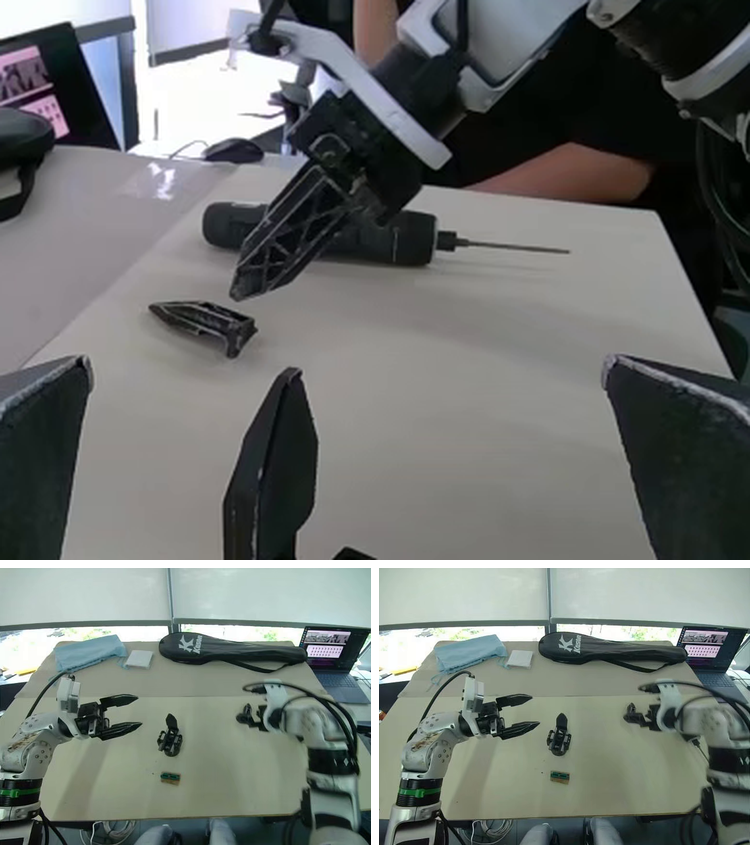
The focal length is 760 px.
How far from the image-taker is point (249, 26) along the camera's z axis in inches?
13.42

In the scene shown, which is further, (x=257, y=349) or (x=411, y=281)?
(x=411, y=281)

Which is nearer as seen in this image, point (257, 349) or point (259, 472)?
point (259, 472)

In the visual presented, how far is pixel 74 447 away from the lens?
0.301 ft

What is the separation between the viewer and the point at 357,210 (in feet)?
1.165

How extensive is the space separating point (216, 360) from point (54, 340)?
3.94 inches

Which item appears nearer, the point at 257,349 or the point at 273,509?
the point at 273,509

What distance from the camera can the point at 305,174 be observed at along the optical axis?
1.155 ft

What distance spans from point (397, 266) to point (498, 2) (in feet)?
0.835

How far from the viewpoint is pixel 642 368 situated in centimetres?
9.6

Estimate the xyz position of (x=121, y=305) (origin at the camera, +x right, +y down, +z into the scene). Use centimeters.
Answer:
(-16.3, 1.6, 47.6)

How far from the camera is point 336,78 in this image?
0.345 metres

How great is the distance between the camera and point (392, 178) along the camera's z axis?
0.345 metres

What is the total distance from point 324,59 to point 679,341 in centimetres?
29.3

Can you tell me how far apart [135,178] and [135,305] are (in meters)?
0.270

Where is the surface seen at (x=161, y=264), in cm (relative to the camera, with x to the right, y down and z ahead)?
(-15.4, -1.1, 53.7)

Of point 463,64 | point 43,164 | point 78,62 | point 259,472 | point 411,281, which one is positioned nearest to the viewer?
point 259,472

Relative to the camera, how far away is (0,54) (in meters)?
0.992

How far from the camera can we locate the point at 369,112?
1.103ft

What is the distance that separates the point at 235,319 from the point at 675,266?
33.6cm

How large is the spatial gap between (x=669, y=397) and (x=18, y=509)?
0.237 feet

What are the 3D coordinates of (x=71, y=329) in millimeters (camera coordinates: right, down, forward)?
(-183, 30, 442)

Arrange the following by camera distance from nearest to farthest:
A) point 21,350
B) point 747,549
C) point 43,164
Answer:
point 747,549 < point 21,350 < point 43,164
